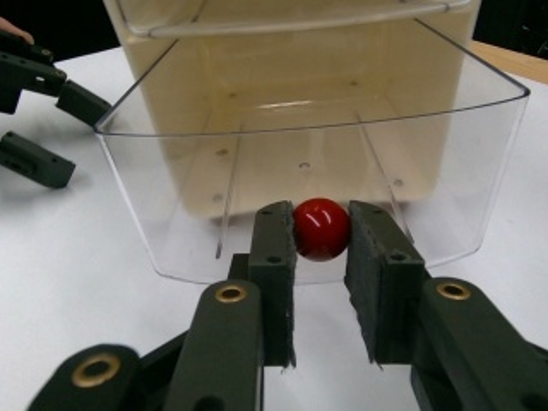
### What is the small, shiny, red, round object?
A red ball

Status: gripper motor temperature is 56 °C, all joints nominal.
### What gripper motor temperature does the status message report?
The status message reports a gripper motor temperature of 56 °C.

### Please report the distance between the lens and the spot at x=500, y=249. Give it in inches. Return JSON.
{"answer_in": 7.0}

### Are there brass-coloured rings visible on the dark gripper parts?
Yes, there are.

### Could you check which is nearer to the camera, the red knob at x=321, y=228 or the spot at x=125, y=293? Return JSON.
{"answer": "red knob at x=321, y=228"}

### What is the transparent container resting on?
The transparent container is resting on a white surface.

